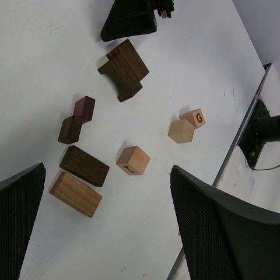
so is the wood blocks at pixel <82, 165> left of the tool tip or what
Yes.
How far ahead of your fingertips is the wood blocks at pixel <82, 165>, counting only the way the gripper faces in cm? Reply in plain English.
7.3 cm along the approach axis.
